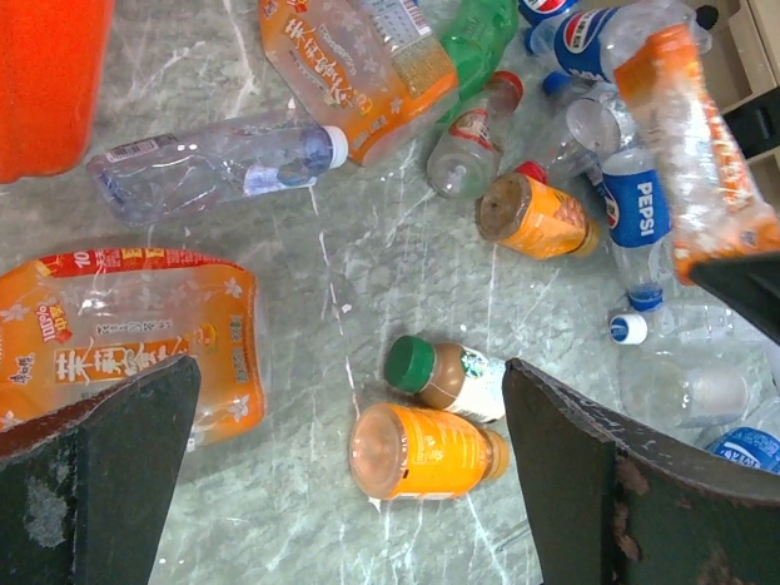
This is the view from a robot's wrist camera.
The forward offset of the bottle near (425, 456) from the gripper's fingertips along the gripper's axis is 2.5 inches.
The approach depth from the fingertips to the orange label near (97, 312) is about 3.9 inches.
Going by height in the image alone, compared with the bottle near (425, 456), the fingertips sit higher.
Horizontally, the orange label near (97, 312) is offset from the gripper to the left.
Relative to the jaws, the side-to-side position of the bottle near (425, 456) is 1.6 inches right.
